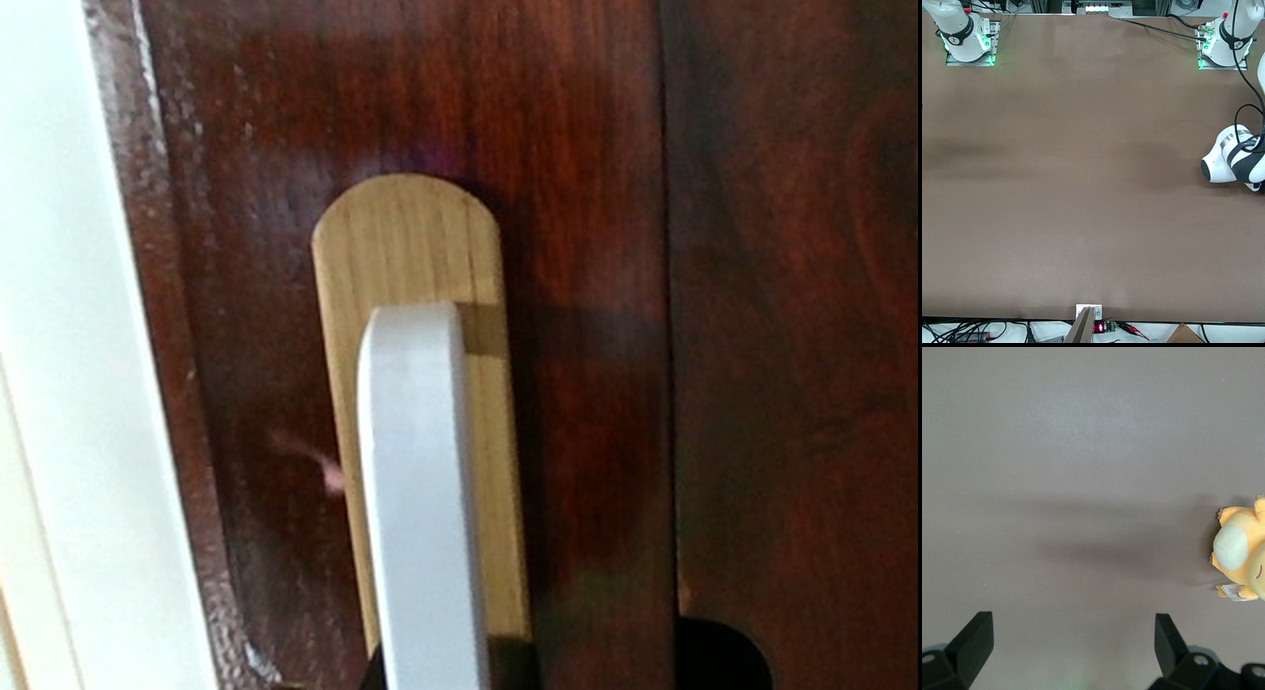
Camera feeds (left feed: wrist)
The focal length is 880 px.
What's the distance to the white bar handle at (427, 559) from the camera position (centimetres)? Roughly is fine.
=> 13 centimetres
